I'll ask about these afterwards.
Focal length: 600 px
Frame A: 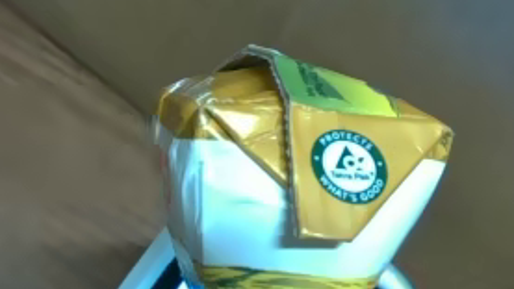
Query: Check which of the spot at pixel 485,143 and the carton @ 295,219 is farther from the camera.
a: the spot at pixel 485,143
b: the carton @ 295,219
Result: a
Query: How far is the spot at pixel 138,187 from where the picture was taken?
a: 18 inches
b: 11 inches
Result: b
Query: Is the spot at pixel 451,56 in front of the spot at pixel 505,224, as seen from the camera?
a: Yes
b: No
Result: a
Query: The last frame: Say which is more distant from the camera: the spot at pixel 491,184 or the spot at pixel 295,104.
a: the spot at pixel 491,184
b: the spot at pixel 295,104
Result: a
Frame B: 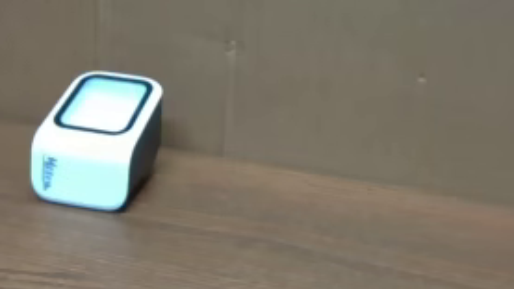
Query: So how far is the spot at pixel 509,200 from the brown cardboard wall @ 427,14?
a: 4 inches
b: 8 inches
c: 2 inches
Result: b
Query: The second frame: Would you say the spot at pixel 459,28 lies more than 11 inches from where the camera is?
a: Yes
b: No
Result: a
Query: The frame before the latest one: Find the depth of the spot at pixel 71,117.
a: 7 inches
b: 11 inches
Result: b
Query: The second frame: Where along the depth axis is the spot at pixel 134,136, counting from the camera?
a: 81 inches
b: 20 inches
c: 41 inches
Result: b
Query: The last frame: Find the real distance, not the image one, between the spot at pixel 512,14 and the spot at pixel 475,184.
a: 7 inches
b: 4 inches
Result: a
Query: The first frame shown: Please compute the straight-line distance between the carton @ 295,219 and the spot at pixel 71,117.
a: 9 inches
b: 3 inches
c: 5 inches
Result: a
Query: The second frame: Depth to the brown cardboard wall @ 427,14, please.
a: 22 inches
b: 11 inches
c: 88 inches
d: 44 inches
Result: a
